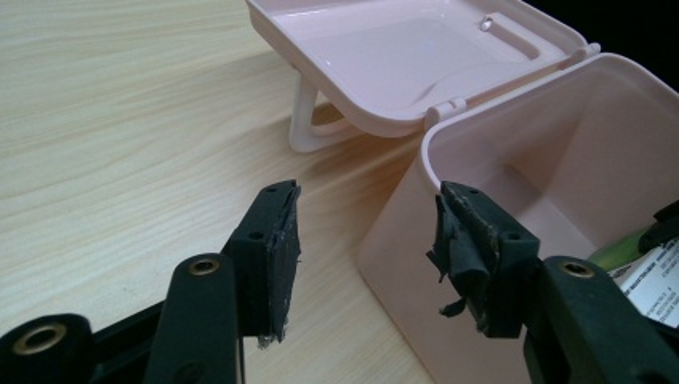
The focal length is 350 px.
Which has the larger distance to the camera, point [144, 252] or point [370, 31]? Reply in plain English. point [370, 31]
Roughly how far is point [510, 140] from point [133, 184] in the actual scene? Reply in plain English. They're about 0.281 meters apart.
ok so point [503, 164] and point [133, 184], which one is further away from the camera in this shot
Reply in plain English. Point [503, 164] is further.
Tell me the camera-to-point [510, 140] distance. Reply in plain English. The camera is 0.268 meters from point [510, 140].
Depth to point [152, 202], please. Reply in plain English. I'd say 0.242 meters.
